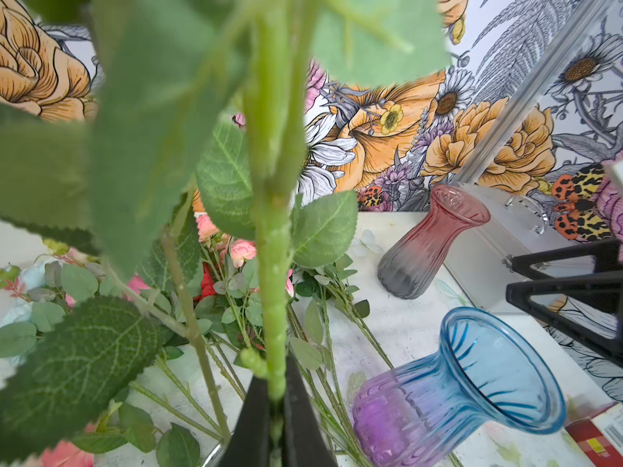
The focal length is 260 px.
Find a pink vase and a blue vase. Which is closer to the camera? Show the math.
Pink vase: at (410, 263), depth ~ 51.3 cm
Blue vase: at (420, 407), depth ~ 26.8 cm
Compare the depths: 26.8 < 51.3
Closer to the camera: blue vase
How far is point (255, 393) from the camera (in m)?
0.075
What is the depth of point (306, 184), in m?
0.670
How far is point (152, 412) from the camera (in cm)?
32.2
